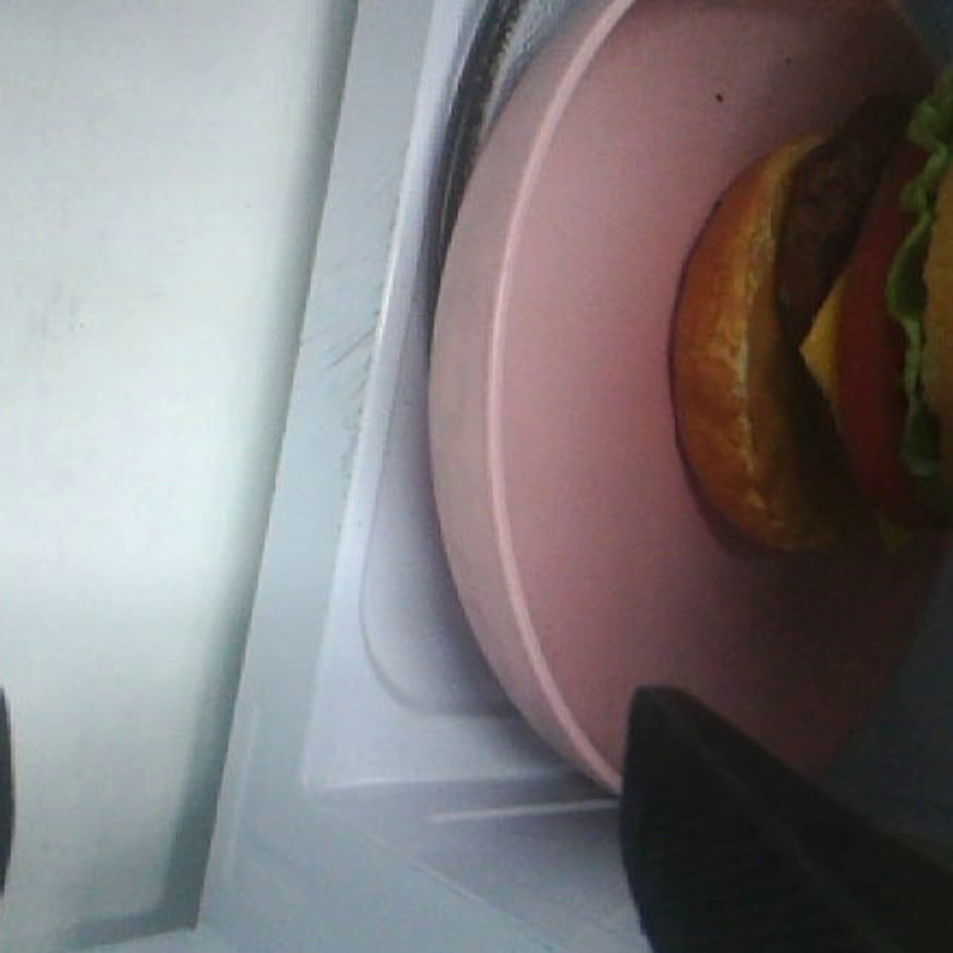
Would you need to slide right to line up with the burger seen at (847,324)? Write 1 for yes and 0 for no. 1
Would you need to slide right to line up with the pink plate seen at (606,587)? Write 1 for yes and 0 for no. 1
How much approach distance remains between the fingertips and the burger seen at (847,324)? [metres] 0.123 metres.
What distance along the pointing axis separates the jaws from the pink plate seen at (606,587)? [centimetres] 13.4 centimetres.
